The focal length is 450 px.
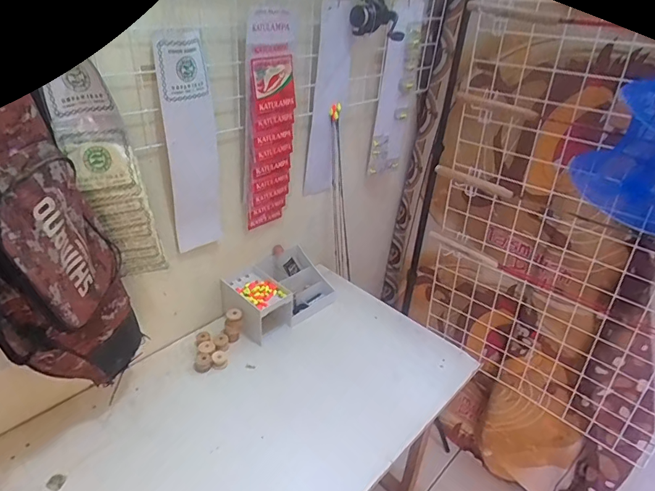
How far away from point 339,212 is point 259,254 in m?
0.22

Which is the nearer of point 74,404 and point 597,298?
point 74,404

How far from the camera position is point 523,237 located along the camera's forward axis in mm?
1071

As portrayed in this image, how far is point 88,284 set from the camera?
0.62 meters

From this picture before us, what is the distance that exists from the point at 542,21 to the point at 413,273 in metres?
0.70

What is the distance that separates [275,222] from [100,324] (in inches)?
17.77

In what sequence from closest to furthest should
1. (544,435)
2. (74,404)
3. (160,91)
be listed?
(160,91) < (74,404) < (544,435)

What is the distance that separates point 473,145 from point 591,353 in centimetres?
55.0

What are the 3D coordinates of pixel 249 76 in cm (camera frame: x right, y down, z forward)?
(-13.7, -29.9, 78.9)

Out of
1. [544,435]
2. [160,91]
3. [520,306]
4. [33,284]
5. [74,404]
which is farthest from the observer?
[544,435]

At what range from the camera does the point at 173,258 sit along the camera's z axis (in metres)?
0.87

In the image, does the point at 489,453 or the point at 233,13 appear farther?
the point at 489,453

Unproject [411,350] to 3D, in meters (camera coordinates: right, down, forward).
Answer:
(0.183, 0.230, 0.976)

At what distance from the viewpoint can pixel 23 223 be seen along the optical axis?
506 mm

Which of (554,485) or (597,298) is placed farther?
(554,485)

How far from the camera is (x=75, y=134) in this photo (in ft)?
2.07

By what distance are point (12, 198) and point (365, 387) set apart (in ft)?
2.32

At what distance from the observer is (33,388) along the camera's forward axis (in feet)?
2.49

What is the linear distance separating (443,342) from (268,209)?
47.9 centimetres

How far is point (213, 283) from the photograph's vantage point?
3.169 ft

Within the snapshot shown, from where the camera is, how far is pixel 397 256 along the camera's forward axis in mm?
1480

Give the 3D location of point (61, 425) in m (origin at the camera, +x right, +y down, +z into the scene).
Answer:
(-0.457, 0.309, 0.766)

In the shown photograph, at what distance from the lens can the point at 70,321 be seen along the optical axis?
1.896ft
